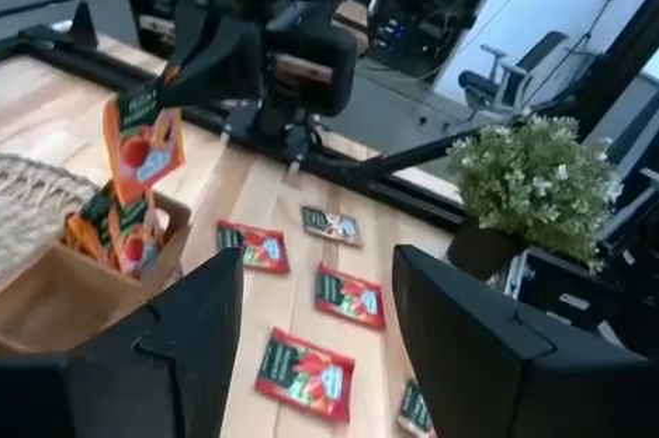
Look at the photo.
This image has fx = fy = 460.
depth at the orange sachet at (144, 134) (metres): 0.30
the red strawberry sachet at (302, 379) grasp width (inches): 3
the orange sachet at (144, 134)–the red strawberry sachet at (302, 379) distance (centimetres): 22
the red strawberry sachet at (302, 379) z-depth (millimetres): 359
